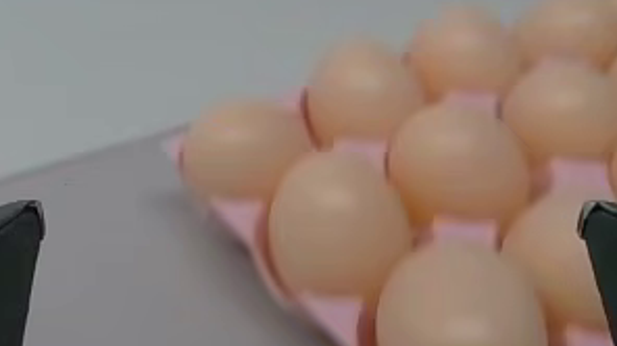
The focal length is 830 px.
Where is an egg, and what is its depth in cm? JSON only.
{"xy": [463, 336], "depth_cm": 19.1}
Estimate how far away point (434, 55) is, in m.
0.29
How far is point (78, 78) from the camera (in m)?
0.34
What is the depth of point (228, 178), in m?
0.24
